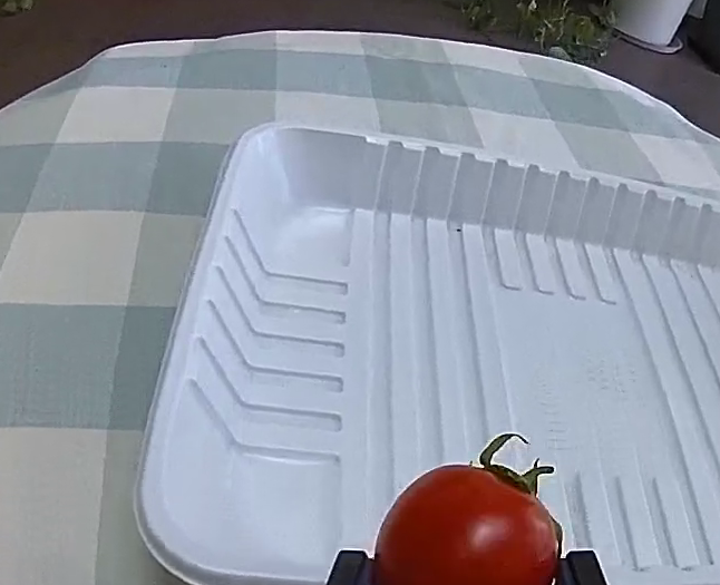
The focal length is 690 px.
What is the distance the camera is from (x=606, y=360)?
0.27 metres

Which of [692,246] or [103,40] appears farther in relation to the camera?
[103,40]

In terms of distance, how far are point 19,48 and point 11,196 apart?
1487 mm

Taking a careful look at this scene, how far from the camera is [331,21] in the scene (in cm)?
168.6

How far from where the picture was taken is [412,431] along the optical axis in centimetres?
22.7

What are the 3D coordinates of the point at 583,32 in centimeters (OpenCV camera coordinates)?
(58.9, -74.3, 176.4)

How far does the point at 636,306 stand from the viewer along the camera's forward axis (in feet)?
0.97

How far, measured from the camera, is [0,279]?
255mm

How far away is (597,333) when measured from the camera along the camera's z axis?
0.909ft

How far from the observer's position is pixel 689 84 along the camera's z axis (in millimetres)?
1855

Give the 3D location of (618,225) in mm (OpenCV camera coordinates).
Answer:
(124, -35, 321)

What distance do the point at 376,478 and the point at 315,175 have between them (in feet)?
0.49

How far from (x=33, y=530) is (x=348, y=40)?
0.38m

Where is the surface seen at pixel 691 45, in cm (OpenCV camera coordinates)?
(109.9, -90.4, 209.7)

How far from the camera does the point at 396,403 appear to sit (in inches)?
9.26

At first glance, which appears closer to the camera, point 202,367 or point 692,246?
point 202,367

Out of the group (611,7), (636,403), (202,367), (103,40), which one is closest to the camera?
(202,367)

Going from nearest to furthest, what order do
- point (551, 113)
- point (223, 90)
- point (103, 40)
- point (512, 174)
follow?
point (512, 174) → point (223, 90) → point (551, 113) → point (103, 40)

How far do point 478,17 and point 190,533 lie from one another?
1.88 metres

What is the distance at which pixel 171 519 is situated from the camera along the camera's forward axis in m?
0.16

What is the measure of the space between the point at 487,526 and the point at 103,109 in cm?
33.2

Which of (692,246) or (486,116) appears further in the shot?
(486,116)

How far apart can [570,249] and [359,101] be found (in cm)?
15.7
